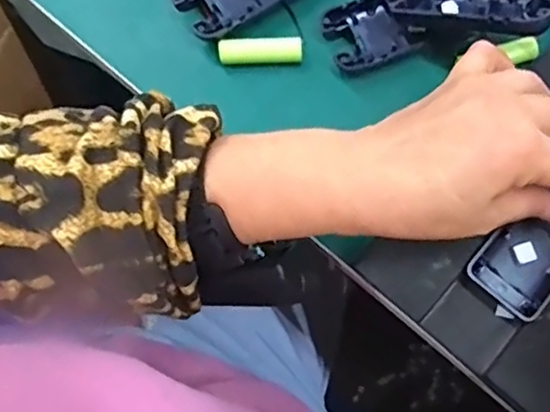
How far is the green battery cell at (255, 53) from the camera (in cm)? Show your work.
Edges: (217, 53), (303, 50)
Physical size ≈ 5.2 cm
Size in pixels = √((303 − 217)² + (53 − 50)²) = 86 px
Focal length ≈ 610 px
Depth = focal length × physical size / size in pixels = 610 × 5.2 / 86 = 36.9 cm
